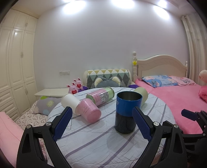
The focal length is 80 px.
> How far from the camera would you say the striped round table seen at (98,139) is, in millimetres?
about 172 millimetres
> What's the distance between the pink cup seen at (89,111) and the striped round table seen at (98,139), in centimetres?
about 9.0 centimetres
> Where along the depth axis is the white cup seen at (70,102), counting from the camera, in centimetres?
about 28.2 centimetres
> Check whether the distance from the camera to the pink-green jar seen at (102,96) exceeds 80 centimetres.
no
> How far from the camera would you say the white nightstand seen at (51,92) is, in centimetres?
about 127.7 centimetres
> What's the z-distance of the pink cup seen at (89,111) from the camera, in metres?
about 0.230 metres
